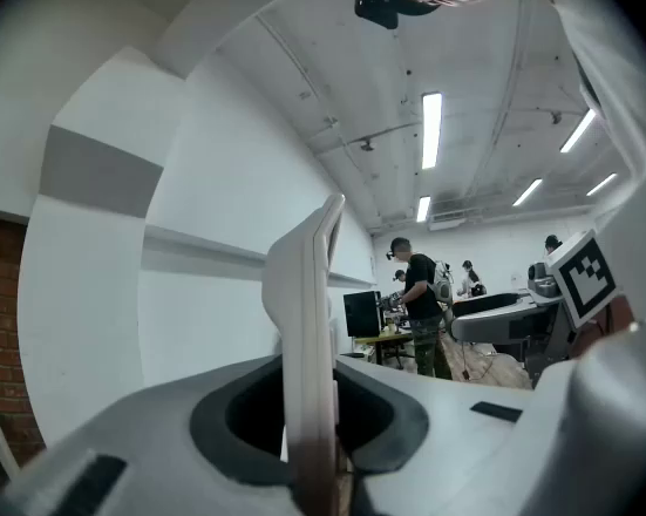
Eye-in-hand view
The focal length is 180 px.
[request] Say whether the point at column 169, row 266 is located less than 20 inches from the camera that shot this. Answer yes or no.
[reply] No
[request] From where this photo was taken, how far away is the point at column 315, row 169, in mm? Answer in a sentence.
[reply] From the viewpoint of this photo, the point at column 315, row 169 is 2237 millimeters away.
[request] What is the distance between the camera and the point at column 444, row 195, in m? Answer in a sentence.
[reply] The point at column 444, row 195 appears at a camera distance of 3.847 meters.
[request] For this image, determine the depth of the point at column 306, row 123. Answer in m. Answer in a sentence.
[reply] The range from the camera to the point at column 306, row 123 is 1.789 meters.
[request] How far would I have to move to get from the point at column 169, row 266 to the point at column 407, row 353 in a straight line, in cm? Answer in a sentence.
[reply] The actual distance between the point at column 169, row 266 and the point at column 407, row 353 is close to 352.0 centimeters.
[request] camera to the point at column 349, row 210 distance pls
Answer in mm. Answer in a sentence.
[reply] In this image, the depth of the point at column 349, row 210 is roughly 3644 millimeters.
